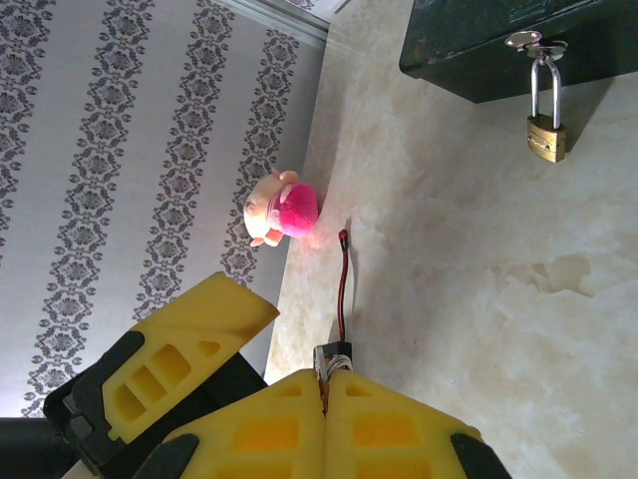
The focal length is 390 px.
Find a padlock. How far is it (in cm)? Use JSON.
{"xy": [545, 130], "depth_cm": 26.5}
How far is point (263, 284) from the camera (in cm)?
78.6
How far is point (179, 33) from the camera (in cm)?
69.1
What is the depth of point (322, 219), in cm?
62.0
